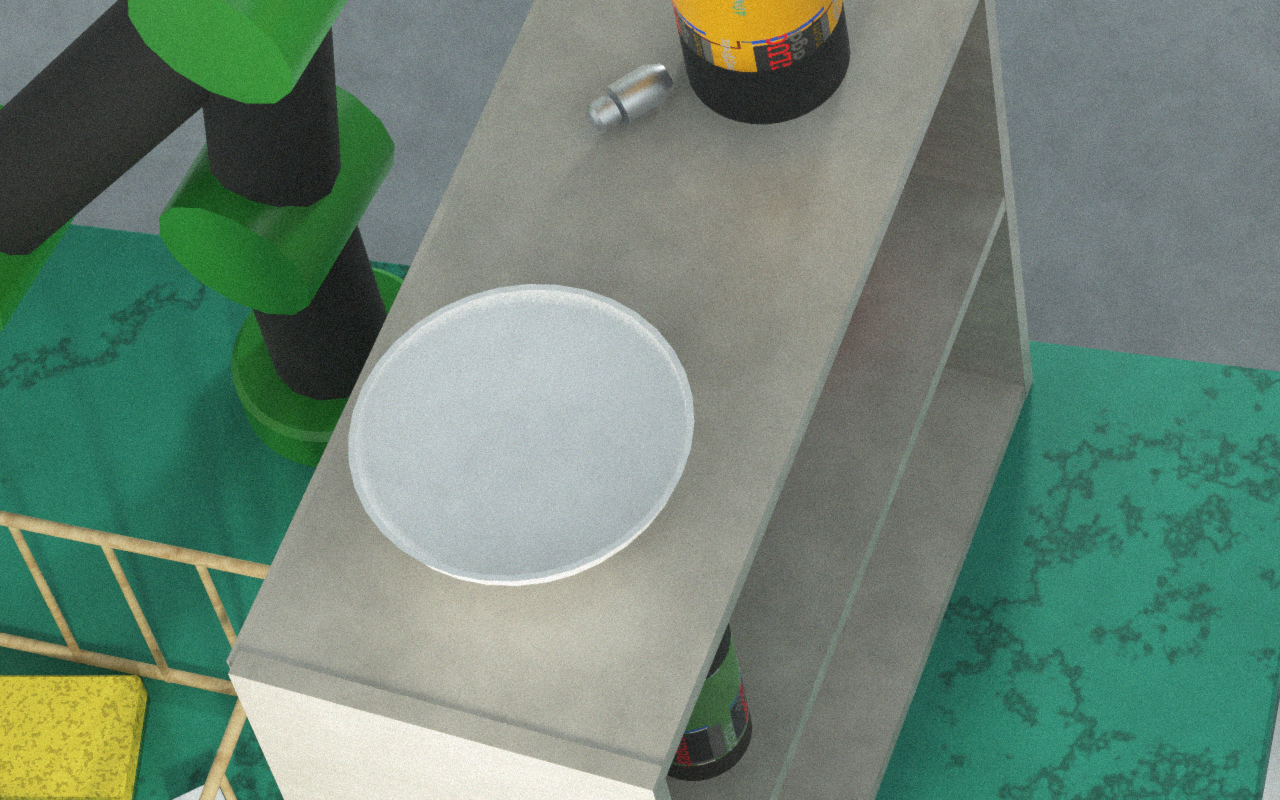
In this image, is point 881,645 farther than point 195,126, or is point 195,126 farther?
point 195,126

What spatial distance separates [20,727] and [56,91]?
342mm

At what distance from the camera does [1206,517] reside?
2207mm

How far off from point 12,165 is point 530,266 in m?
0.374

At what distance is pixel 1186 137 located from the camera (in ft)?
10.774

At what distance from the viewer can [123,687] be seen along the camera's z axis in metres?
2.210

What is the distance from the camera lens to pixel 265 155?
2.077m

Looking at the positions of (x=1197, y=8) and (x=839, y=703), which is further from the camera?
(x=1197, y=8)

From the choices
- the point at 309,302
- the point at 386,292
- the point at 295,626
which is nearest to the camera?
the point at 295,626

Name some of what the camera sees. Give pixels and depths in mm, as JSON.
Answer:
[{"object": "plug", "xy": [630, 97], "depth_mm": 1922}]

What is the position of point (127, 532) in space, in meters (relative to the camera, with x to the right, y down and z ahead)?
(-0.277, 0.072, 2.290)

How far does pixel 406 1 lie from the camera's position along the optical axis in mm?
3459

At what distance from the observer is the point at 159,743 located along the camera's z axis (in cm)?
221.7

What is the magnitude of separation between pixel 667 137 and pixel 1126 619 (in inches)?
16.41

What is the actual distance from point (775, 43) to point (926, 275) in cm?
24.2

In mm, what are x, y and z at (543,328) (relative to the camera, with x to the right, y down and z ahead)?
(-42, -31, 1852)

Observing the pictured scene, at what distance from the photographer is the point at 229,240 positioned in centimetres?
213.2

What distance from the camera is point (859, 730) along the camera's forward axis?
215.3cm
